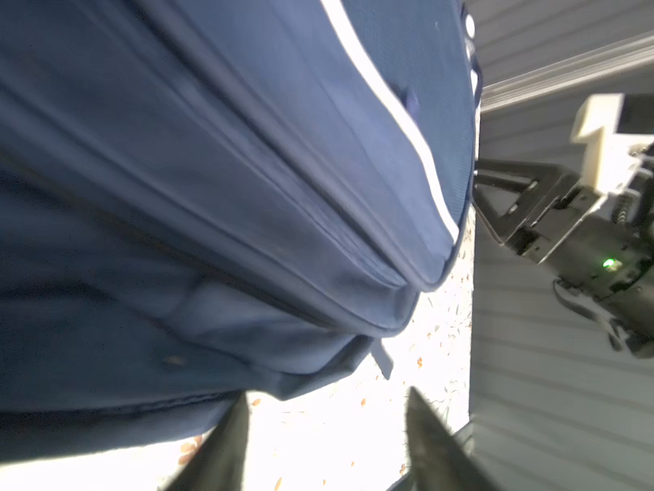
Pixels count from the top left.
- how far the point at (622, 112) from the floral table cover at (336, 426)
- 34.6 cm
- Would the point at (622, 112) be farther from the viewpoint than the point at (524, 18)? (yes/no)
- no
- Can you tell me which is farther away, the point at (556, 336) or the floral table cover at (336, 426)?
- the point at (556, 336)
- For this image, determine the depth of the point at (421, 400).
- 8.3 cm
